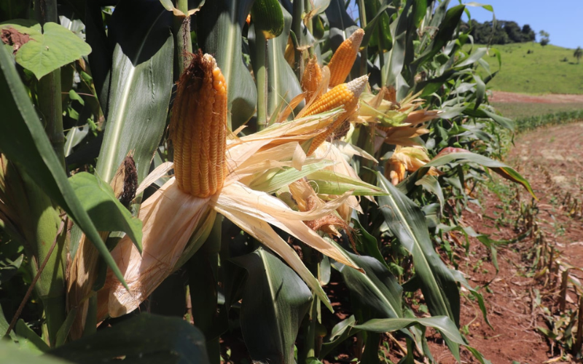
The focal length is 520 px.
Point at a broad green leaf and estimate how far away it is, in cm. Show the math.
Position in the image: (420, 254)
Opposite edges: (381, 174), (458, 356)
Size in pixels = √((458 − 381)² + (356 − 174)²) = 198 px
Actual size ≈ 38.3 cm
Distance = focal length × actual size ÷ size in pixels = 520 × 38.3 ÷ 198 = 100.6 cm
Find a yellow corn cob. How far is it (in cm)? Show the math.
Position in the image: (200, 127)
Opposite edges: (199, 196), (200, 52)
Size in pixels = √((200 − 199)² + (196 − 52)²) = 144 px
Actual size ≈ 14.2 cm
Distance = focal length × actual size ÷ size in pixels = 520 × 14.2 ÷ 144 = 51.3 cm
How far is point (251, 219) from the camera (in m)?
0.579
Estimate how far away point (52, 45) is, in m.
0.421
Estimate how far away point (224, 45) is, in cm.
67.1
